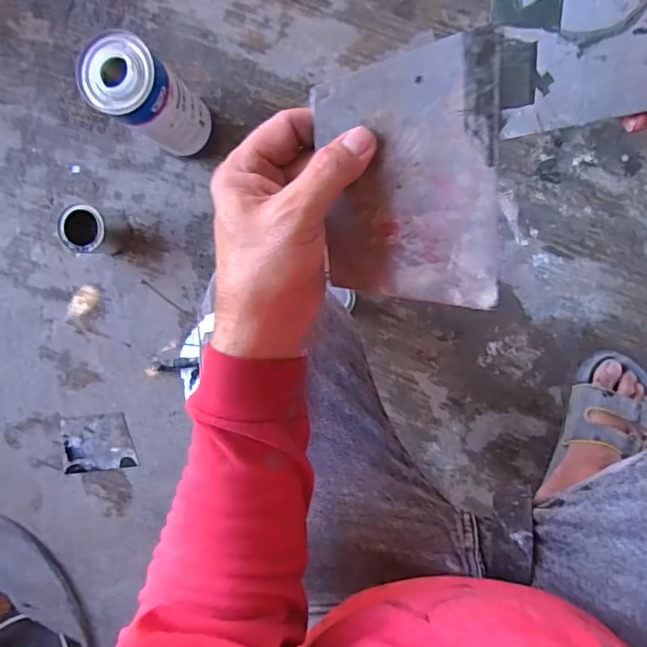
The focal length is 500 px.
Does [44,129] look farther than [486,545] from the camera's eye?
Yes

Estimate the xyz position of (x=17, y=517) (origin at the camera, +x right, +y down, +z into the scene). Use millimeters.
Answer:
(-498, 315, 810)

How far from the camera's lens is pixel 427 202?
0.278 m

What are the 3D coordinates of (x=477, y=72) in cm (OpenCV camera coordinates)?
(7.9, -12.8, 25.4)

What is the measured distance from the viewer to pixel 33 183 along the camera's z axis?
75.3cm

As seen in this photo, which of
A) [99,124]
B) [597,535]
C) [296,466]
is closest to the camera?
[296,466]

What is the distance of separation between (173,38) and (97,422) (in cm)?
58.3

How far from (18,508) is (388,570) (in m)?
0.682

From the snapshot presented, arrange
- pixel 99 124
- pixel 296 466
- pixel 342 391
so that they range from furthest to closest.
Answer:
pixel 99 124 > pixel 342 391 > pixel 296 466

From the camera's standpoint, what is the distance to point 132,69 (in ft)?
1.694

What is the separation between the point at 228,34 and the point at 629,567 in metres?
0.757

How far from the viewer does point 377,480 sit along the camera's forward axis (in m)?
0.440

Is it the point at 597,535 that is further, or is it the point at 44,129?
the point at 44,129

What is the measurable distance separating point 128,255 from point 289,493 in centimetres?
54.4

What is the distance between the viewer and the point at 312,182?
26.0cm

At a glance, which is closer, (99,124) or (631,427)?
(631,427)

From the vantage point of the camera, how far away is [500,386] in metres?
0.716

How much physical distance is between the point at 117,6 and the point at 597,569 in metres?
0.879

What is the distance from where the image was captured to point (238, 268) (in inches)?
10.62

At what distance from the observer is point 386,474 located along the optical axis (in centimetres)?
44.4

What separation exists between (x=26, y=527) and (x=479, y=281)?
85.3 centimetres

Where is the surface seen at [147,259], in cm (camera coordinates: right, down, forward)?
(-26.1, -9.5, 73.9)

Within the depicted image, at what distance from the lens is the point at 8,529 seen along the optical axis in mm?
811
